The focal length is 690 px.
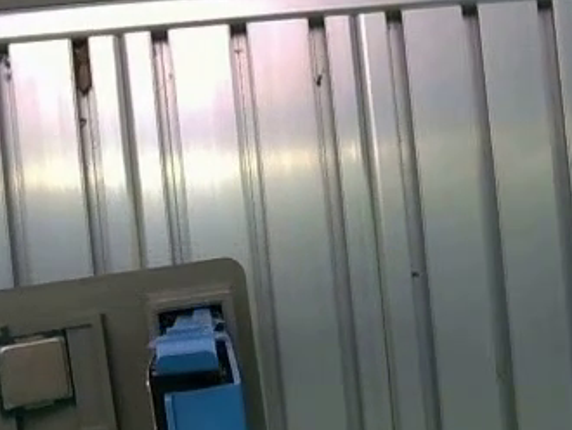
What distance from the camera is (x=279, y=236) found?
350 mm

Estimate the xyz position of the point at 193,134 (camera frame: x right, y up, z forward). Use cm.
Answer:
(-4.7, 4.0, 34.7)

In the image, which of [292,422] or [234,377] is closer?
[234,377]

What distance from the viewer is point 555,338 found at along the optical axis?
0.36 meters

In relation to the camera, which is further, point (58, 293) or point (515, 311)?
point (515, 311)

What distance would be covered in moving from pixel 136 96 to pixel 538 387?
0.835 ft

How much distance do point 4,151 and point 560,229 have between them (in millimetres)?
288

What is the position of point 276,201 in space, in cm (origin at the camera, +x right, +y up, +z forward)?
(-0.5, 0.6, 35.1)

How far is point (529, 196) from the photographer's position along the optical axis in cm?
36.7

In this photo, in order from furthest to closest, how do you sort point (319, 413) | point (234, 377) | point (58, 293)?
1. point (319, 413)
2. point (58, 293)
3. point (234, 377)

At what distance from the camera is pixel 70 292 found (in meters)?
0.33

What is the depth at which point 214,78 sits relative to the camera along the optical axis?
1.147 feet

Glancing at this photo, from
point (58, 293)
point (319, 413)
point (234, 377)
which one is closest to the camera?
point (234, 377)

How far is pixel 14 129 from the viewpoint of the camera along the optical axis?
33.9 cm

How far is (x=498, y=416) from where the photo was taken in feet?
1.18

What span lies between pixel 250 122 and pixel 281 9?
0.192ft

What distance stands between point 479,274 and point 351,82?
0.389 feet

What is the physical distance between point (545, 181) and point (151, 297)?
0.21m

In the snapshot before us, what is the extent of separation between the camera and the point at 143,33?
0.35 meters

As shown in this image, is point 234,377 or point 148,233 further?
point 148,233

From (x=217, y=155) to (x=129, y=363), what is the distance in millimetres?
112

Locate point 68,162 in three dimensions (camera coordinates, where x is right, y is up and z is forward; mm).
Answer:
(-109, 26, 339)

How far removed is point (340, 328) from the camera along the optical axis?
0.35 m
